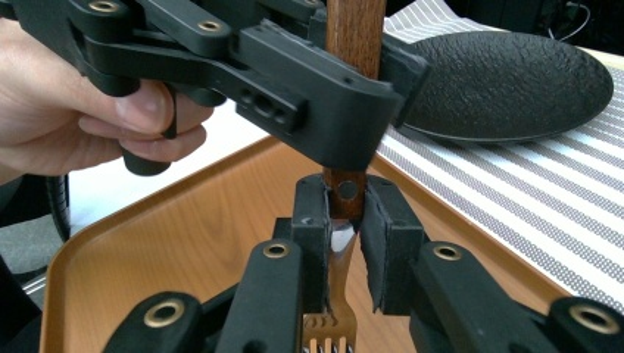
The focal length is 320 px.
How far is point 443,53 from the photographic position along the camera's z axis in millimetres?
378

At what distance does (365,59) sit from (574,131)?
0.282m

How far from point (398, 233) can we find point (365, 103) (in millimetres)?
30

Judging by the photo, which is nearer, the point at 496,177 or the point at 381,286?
the point at 381,286

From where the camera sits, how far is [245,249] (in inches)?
9.41

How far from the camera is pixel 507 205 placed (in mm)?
229

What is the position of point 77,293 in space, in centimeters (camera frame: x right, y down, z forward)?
(-17.6, 8.8, 23.9)

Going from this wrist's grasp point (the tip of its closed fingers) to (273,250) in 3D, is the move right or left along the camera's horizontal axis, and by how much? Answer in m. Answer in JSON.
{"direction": "left", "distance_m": 0.017}

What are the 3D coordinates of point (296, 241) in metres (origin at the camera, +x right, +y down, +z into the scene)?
(-0.003, 0.014, 0.070)

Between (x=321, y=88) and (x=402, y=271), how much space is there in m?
0.046

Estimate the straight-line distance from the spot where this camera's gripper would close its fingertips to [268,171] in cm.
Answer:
19.2

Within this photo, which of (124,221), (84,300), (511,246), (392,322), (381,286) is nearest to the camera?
(381,286)

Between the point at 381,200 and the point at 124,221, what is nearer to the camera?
the point at 381,200

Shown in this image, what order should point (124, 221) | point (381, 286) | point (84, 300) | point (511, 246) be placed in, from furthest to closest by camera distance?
point (124, 221)
point (84, 300)
point (511, 246)
point (381, 286)

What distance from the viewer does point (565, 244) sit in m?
0.201

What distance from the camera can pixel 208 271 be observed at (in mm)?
231

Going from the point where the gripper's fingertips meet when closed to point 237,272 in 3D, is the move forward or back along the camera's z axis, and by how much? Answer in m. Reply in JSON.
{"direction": "forward", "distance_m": 0.113}

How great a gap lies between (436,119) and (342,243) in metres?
0.236

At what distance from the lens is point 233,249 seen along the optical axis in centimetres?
24.1

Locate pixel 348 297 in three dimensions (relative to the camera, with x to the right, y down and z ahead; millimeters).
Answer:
(23, 76, 199)

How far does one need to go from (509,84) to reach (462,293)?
0.333 m

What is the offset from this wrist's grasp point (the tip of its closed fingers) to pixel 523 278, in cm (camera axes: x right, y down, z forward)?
(11.4, 5.3, 7.1)

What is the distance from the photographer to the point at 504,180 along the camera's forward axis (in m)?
0.246

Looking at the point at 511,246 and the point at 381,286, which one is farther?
the point at 511,246

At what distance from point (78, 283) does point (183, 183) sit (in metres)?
0.110

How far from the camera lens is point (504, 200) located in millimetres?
232

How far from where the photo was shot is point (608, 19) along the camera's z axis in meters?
1.333
